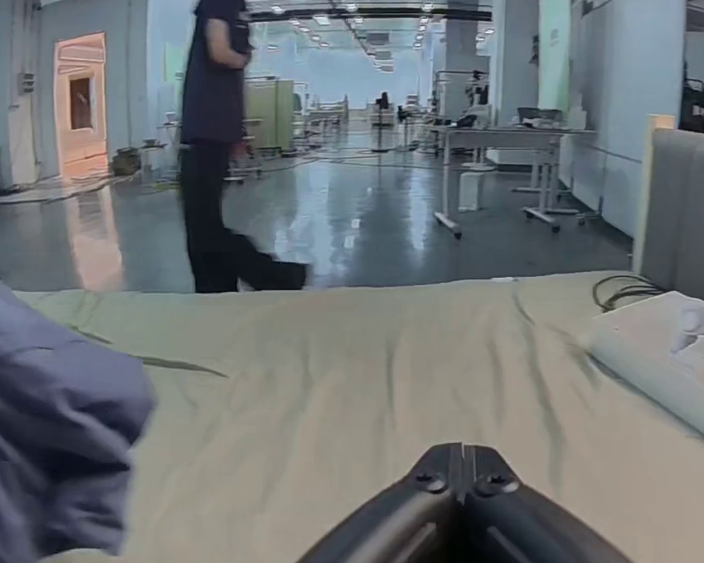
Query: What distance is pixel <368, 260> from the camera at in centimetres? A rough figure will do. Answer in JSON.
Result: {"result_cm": 275}
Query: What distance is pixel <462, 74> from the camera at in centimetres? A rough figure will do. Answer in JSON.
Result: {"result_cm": 623}
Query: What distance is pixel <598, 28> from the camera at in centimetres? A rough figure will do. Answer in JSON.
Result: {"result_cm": 301}
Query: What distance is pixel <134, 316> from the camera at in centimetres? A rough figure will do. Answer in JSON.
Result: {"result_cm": 92}
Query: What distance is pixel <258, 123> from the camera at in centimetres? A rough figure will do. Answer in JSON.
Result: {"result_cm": 648}
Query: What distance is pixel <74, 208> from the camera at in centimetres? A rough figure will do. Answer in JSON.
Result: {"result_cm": 476}
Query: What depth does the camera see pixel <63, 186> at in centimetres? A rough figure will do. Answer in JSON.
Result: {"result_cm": 597}
